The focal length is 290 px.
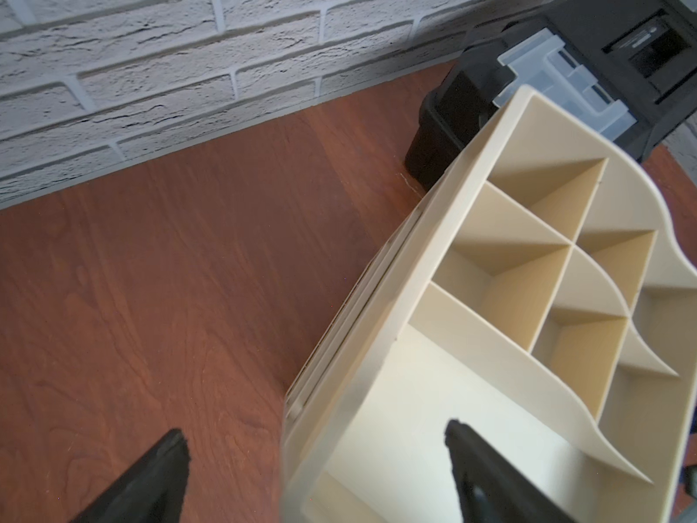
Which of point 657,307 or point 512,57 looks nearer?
point 657,307

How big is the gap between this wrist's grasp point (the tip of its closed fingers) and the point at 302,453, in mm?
17

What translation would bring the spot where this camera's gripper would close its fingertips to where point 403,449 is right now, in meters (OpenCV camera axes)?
(0.040, 0.049, 0.077)

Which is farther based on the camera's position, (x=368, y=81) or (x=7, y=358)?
(x=368, y=81)

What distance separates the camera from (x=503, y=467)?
0.248 feet

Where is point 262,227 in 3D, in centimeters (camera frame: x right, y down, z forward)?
(-12.3, -4.4, 40.6)

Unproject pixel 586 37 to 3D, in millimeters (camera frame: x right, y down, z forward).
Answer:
(250, -223, 345)

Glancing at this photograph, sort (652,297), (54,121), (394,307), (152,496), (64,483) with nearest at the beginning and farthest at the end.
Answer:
1. (152,496)
2. (394,307)
3. (652,297)
4. (64,483)
5. (54,121)

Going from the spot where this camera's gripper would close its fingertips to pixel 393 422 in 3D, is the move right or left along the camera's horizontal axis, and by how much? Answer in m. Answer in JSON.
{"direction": "right", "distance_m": 0.034}

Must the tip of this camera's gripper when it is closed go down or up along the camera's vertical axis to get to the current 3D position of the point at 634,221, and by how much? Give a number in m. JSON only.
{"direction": "up", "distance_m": 0.074}

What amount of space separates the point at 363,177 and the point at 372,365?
385 mm

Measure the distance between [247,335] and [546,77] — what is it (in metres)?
0.418

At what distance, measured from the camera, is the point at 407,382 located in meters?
0.180

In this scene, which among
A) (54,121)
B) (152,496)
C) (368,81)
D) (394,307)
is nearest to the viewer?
(152,496)

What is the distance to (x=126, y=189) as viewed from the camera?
382 mm

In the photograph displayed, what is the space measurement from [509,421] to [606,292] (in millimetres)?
86

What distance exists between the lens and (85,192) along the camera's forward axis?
370 mm

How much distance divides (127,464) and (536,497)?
40.6cm

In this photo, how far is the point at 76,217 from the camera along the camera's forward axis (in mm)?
360

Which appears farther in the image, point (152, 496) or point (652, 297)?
point (652, 297)

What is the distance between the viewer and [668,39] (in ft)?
1.238

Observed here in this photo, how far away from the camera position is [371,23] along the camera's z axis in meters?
0.436

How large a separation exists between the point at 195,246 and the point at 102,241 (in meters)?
0.119

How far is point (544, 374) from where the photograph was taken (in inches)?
6.00

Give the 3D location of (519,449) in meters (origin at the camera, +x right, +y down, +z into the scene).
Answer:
(0.101, 0.105, 0.182)

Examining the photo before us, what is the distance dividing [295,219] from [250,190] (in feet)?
0.253

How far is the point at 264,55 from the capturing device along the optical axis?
390mm
